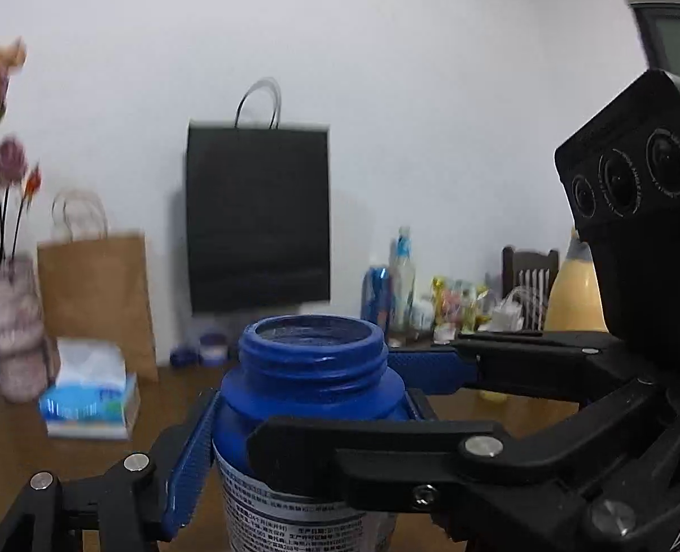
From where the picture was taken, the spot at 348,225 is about 82.3 centimeters away.
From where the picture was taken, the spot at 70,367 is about 38.4 centimeters away.
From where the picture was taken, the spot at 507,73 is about 111.1 centimeters away.
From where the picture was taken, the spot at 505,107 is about 111.7 centimeters away.
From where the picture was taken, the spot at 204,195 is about 52.6 centimeters away.
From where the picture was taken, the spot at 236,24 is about 58.8 centimeters away.
